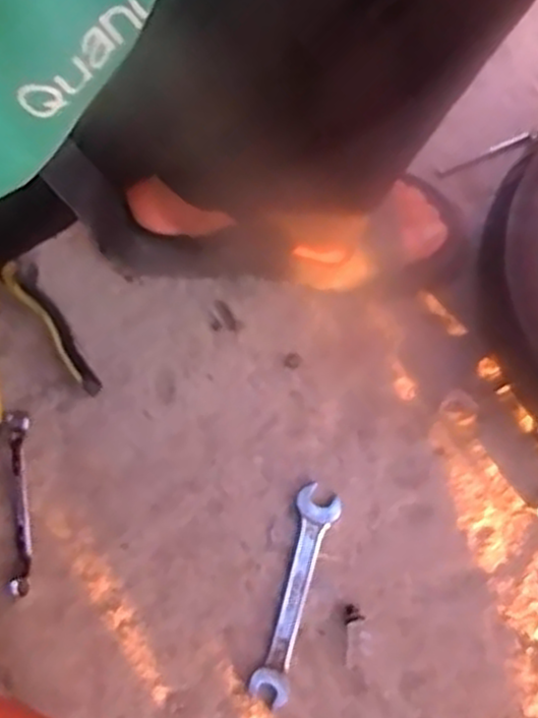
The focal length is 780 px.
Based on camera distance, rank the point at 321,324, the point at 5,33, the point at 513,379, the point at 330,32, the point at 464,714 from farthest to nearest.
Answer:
1. the point at 321,324
2. the point at 513,379
3. the point at 464,714
4. the point at 330,32
5. the point at 5,33

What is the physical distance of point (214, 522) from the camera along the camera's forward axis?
22.89 inches

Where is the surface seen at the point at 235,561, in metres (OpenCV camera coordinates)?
(-0.023, 0.148, 0.569)

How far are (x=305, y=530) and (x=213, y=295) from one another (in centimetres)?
21.0

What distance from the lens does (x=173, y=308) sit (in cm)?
65.7

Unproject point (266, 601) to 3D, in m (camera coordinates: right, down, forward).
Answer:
(0.000, 0.174, 0.558)

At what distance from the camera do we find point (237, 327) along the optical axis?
641 millimetres

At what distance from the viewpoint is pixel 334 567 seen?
0.561 metres

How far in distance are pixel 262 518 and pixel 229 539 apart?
29 millimetres

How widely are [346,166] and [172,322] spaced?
0.729 feet

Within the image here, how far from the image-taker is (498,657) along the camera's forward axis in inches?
20.70

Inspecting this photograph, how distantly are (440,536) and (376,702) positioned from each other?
0.399ft

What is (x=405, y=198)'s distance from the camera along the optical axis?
0.635 metres

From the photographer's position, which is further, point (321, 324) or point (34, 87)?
point (321, 324)

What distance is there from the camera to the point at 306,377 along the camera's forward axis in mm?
617

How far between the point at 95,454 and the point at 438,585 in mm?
277

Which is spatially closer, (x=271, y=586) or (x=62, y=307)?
(x=271, y=586)

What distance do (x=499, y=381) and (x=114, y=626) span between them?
1.112 feet

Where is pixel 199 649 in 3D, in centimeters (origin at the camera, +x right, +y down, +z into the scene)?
(-4.7, 20.3, 54.9)

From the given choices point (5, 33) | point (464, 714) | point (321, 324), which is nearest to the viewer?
point (5, 33)

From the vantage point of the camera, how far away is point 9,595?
57.5 centimetres

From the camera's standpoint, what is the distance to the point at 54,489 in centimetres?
60.6
